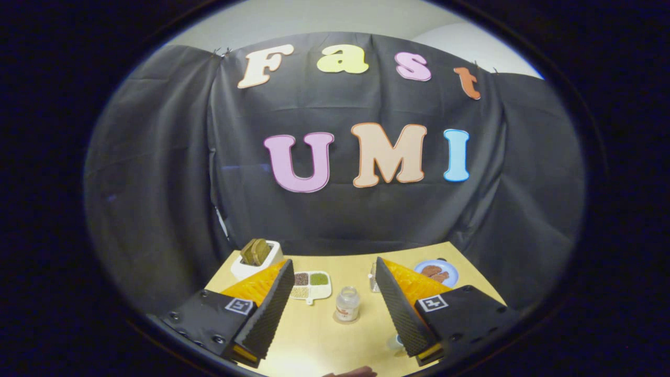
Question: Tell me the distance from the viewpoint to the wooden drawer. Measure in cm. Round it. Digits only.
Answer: no wooden drawer in view

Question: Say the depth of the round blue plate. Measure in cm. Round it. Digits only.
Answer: 49

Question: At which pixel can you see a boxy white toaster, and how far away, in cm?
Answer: <248, 271>, 40 centimetres

